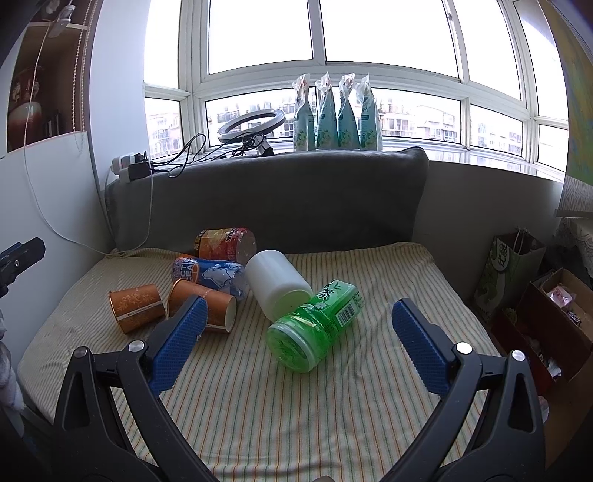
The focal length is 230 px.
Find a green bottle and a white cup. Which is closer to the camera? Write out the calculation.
Green bottle: pixel (301, 339), depth: about 19.8 cm
White cup: pixel (281, 290), depth: about 26.4 cm
Compare the depths: 19.8 < 26.4
Closer: green bottle
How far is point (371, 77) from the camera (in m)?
0.919
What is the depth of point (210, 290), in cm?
28.1
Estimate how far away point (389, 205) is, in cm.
44.8
